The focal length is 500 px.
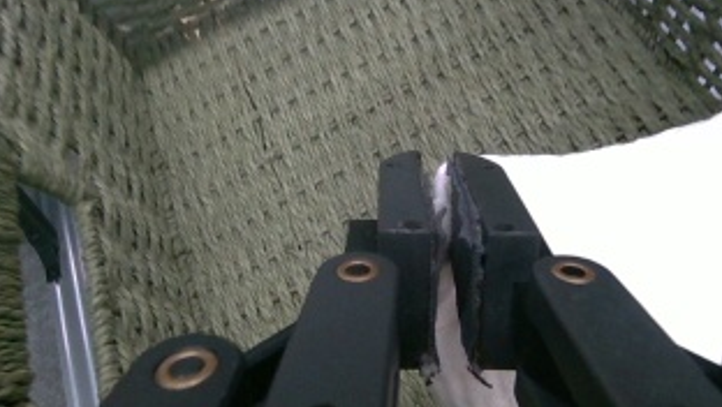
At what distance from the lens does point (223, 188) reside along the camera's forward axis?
26.3 cm

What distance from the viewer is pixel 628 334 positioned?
61 millimetres

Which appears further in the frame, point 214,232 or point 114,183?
point 214,232

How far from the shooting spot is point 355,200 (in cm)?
23.9

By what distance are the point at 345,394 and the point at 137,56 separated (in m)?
0.30

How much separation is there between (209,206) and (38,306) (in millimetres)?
914

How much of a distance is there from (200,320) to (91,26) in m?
0.16

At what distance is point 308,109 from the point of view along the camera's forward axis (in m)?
0.27

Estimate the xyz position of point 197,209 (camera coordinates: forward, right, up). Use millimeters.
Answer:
(262, -82, -3)

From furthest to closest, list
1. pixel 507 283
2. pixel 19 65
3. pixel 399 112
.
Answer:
pixel 399 112, pixel 19 65, pixel 507 283

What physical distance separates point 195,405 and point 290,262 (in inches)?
7.11

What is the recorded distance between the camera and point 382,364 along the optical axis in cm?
5.9

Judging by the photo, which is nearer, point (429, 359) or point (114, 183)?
point (429, 359)

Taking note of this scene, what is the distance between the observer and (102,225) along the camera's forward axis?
0.20m

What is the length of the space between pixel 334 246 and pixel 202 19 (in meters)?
0.17

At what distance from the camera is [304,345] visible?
6.3 centimetres

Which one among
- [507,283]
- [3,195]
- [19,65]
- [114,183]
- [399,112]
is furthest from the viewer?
[399,112]

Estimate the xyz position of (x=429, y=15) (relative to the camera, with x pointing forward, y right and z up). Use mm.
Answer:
(270, 37, 102)

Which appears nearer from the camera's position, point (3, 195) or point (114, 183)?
point (3, 195)

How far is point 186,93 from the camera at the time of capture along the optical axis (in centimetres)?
29.4

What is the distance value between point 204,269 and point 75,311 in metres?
0.85

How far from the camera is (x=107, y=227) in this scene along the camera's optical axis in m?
0.20

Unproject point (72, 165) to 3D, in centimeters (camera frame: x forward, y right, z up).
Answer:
(20.0, -10.9, 1.4)
